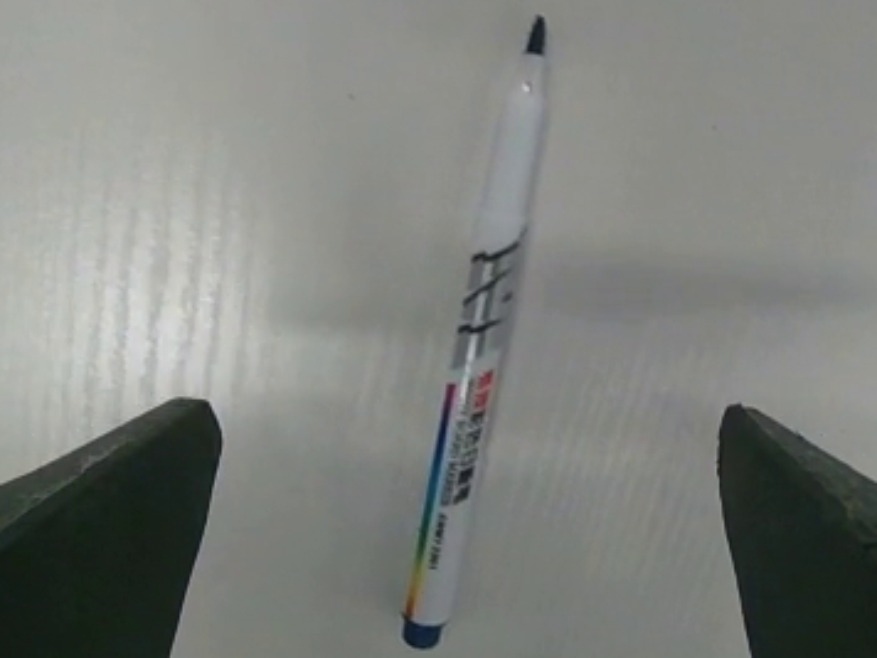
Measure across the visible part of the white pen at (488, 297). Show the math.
Real span ≈ 13.4 cm
Edges: (424, 646), (540, 18)
Span in the image = √((540 - 424)² + (646 - 18)²) = 639 px
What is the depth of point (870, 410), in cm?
20.7
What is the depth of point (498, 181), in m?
0.18
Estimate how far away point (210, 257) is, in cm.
19.0
